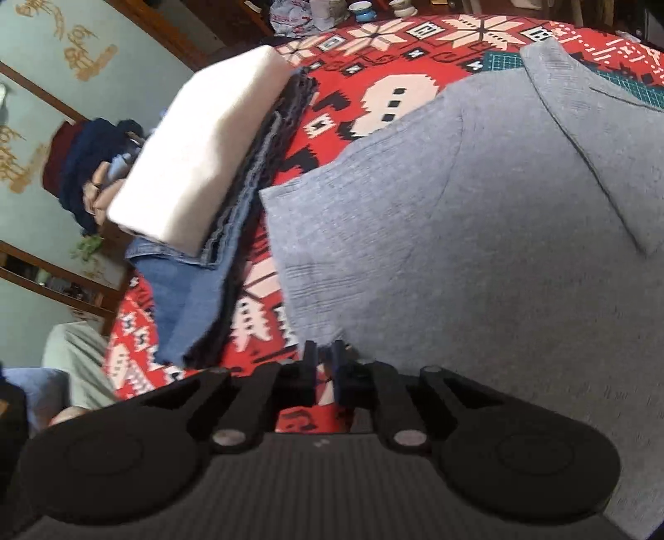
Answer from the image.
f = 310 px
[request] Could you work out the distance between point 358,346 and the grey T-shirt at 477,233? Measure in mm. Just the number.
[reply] 94
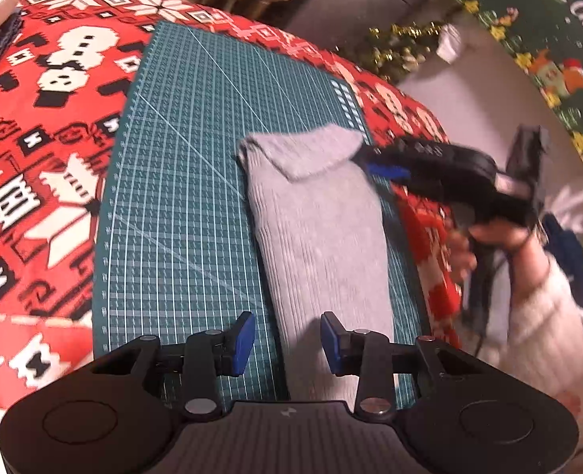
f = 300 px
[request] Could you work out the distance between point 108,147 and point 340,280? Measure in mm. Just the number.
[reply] 194
